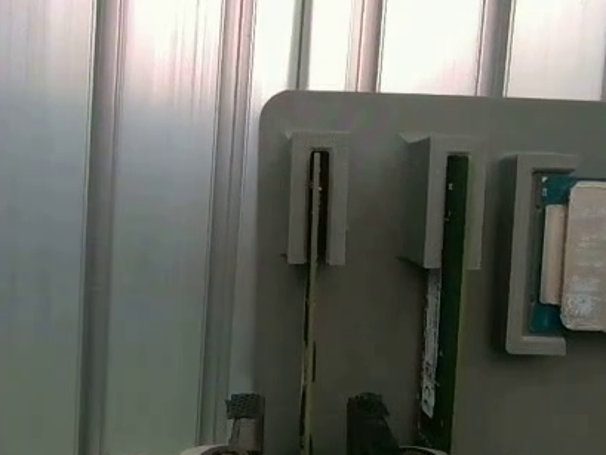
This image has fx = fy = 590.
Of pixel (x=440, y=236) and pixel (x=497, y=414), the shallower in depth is pixel (x=440, y=236).
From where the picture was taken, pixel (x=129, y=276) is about 18.1 cm away.
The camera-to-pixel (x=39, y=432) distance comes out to 18.2 cm.
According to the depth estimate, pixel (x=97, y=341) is 18.2 cm from the camera.
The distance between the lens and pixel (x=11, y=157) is 17.7 cm.
